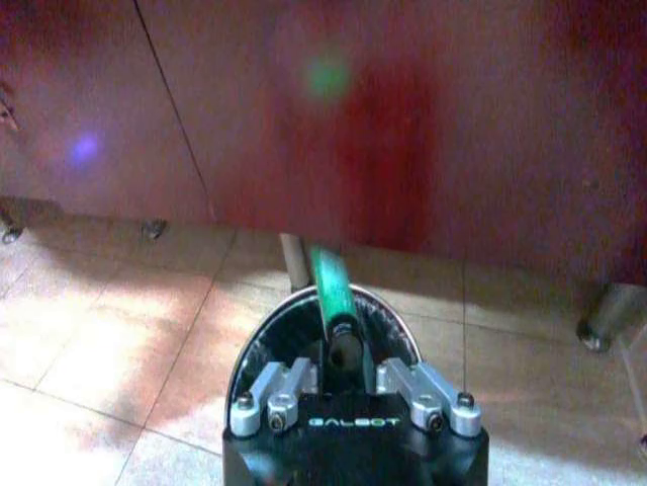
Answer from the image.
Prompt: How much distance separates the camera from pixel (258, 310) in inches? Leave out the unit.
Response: 31.7

